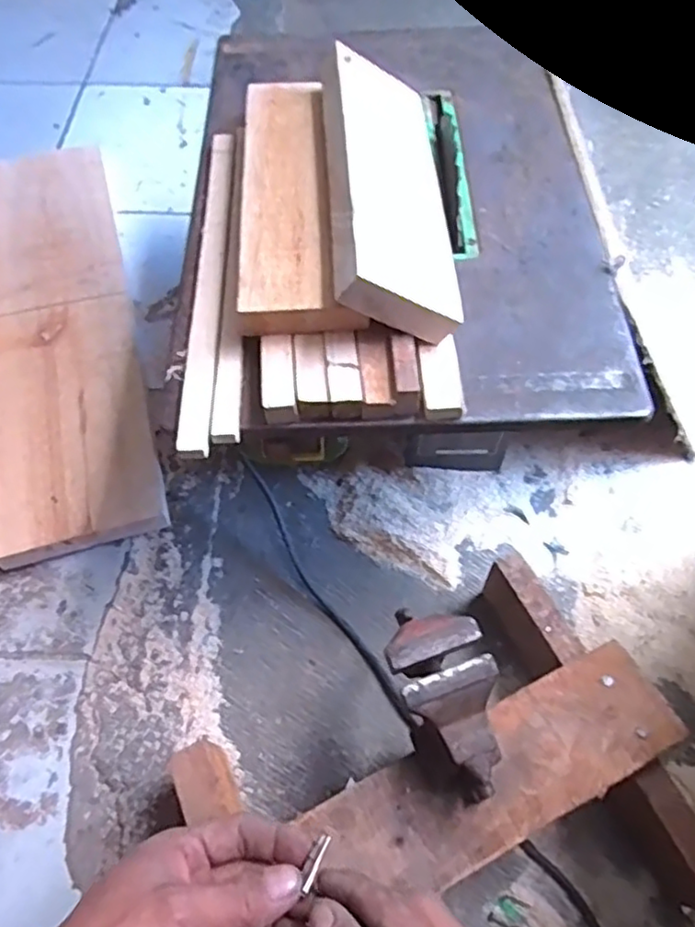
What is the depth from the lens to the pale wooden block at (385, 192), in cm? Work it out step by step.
Edge pixels: (353, 49), (405, 332)
Physical size across the line of sight ≈ 20.7 cm
Apparent size = sqrt((405 - 353)^2 + (332 - 49)^2) = 288 px
Focal length ≈ 650 px
Distance = focal length * physical size / apparent size = 650 * 20.7 / 288 = 46.7 cm
